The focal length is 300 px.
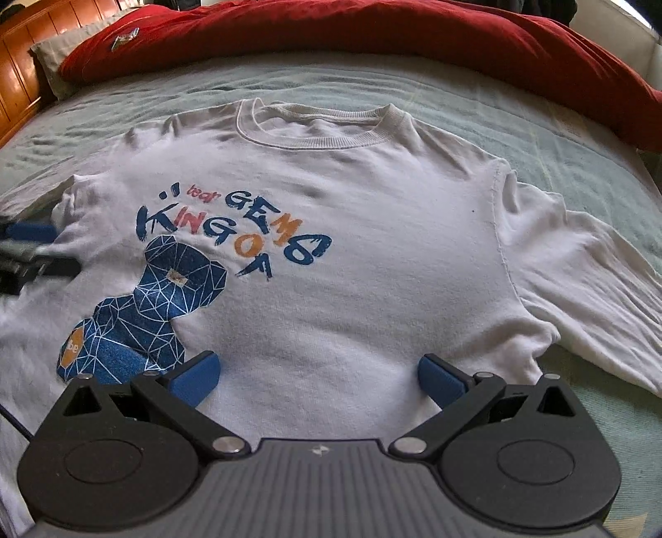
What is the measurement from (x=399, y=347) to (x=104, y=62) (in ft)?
3.529

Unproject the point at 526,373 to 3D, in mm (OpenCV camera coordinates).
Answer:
(102, 44, 123)

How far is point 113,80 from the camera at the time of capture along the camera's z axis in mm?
593

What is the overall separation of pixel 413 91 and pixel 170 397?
0.392 metres

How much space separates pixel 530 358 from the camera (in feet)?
0.412

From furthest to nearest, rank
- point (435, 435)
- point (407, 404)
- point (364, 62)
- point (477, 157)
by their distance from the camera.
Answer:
point (364, 62) > point (477, 157) > point (407, 404) > point (435, 435)

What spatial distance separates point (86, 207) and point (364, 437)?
29.4 cm

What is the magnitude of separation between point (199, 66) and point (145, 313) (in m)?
0.585

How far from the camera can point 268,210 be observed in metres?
0.192

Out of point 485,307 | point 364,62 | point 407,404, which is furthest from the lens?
point 364,62

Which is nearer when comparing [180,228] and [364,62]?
[180,228]

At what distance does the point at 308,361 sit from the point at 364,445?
0.084 meters

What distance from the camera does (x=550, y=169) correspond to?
233mm

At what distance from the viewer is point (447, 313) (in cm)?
15.0

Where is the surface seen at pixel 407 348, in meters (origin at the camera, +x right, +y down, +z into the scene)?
(0.042, 0.030, 0.142)

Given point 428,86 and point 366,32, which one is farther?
point 366,32

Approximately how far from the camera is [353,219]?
185 millimetres

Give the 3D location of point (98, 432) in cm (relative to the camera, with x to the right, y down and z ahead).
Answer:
(-5.0, 3.3, 5.1)

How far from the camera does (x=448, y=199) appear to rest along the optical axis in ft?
0.645

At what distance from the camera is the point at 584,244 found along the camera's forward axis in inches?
6.73

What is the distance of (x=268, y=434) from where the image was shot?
12.4 centimetres

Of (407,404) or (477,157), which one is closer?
(407,404)

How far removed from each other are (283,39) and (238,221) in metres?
0.481
